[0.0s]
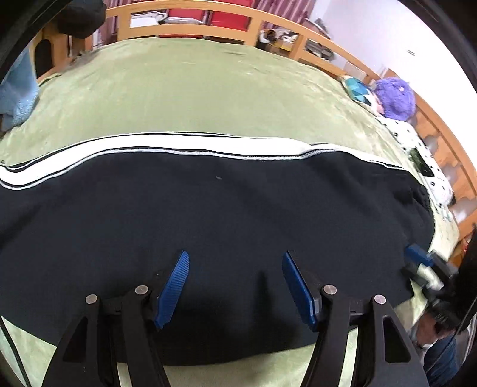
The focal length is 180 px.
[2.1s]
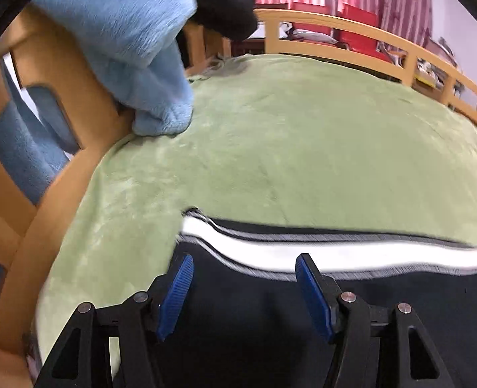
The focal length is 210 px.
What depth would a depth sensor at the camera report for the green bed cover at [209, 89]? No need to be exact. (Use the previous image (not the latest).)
34 centimeters.

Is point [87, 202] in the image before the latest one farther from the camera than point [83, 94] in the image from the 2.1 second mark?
No.

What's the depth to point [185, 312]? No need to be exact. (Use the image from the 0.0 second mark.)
12 centimeters.

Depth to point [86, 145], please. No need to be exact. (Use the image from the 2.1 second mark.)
30 centimeters.

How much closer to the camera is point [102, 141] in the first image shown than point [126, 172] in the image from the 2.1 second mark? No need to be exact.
16 centimeters.

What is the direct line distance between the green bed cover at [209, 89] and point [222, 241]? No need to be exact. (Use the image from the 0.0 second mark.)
34 centimeters.

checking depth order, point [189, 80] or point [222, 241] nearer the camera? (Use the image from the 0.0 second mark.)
Point [222, 241].

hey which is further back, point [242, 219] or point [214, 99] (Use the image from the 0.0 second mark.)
Point [214, 99].

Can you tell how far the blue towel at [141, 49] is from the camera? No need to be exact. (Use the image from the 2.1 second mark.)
22 centimeters.

